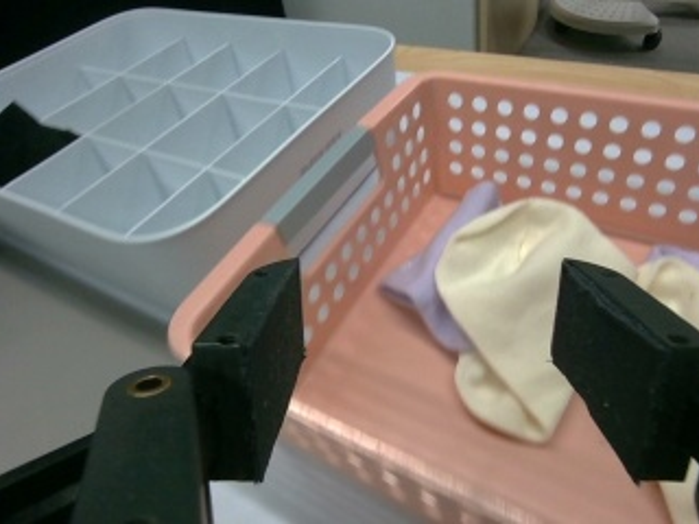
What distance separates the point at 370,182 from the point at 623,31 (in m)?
1.753

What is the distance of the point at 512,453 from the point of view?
0.195 metres

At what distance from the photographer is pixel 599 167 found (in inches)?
9.70

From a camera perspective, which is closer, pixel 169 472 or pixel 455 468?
pixel 169 472

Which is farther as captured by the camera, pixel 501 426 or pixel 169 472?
pixel 501 426

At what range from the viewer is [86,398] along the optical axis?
0.260m

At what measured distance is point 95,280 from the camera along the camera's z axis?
32.3cm

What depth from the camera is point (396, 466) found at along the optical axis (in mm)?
127

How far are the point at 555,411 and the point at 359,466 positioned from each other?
0.087 meters

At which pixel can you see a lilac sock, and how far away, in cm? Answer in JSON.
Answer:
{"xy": [431, 271], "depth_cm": 24.0}

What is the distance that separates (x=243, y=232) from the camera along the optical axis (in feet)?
0.813

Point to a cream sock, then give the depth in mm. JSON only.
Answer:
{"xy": [518, 295], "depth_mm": 211}

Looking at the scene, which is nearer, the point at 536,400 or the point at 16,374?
the point at 536,400

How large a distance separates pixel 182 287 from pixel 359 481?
12.9 centimetres

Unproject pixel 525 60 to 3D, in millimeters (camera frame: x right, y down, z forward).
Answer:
(182, -209, 474)

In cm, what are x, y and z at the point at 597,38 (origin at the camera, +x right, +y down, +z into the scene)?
(91.0, -82.3, 166.0)

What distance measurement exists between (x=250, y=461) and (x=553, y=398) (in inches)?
6.40

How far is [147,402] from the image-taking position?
63 mm

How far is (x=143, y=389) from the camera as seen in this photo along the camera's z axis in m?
0.068
